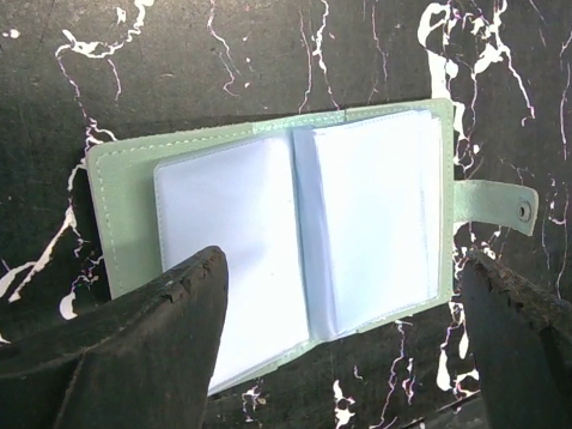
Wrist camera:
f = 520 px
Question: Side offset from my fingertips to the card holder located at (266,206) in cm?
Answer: From here, 3.1 cm left.

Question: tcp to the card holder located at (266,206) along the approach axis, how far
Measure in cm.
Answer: 4.7 cm along the approach axis.

